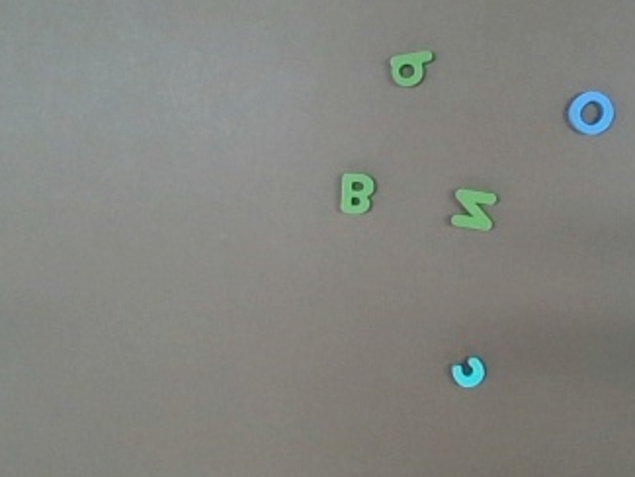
The spot at (573, 474) — depth? Roughly is fine. -> About 24 inches
How far off is the spot at (270, 278) from the spot at (563, 188)? Roughly is fine. -> About 10 inches
How far is the spot at (460, 22) from me, looking through this camera? Roughly is fine. -> About 23 inches
What distance separates the spot at (563, 188) from the camera? Roughly is fine. -> About 23 inches
